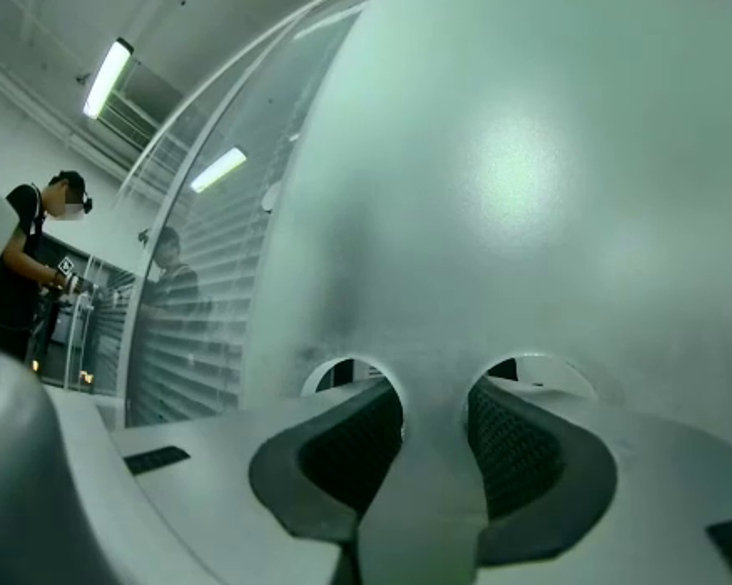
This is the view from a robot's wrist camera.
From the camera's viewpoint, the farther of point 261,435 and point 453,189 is point 453,189.
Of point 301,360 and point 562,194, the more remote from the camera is point 301,360.
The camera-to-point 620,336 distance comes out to 8.6 cm.
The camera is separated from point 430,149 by 13.9 cm.
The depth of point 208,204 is 36.2 cm.
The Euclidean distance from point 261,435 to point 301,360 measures 9.2 cm.
